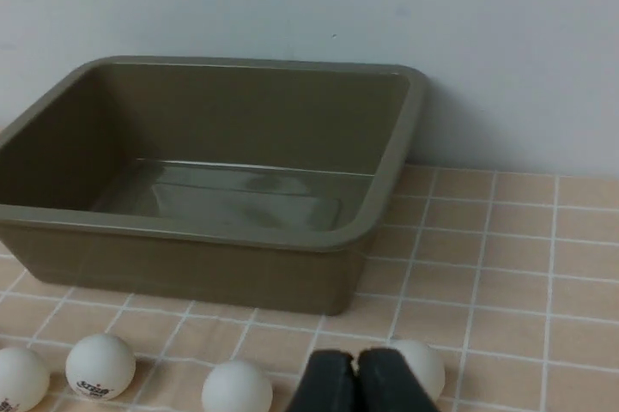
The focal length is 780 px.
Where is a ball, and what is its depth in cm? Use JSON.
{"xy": [238, 394], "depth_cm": 43.4}
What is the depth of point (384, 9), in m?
0.598
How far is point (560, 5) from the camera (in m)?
0.555
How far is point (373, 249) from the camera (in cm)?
57.5
